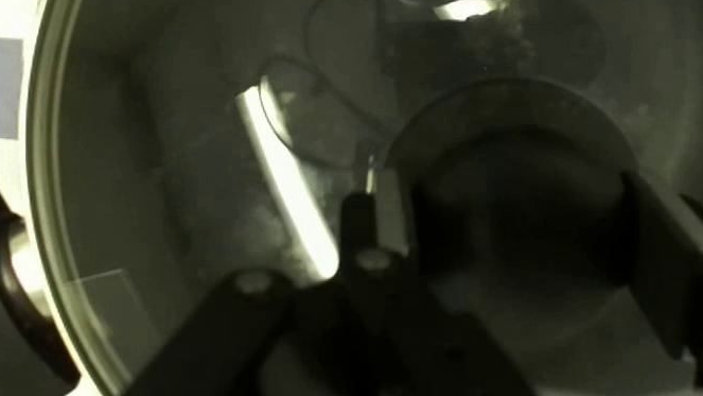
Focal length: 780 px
Query: What's the z-distance of point (x=135, y=235) from the camera? Tell me briefly.
Result: The depth is 220 mm.
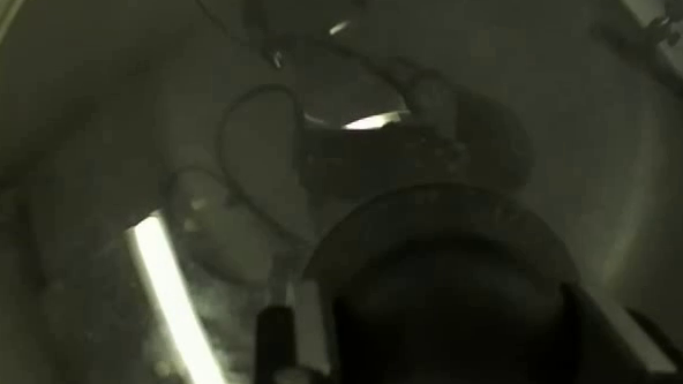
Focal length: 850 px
Query: What's the z-distance of the lid at (x=102, y=173) from the camera? Tell me briefly.
Result: The depth is 206 mm.
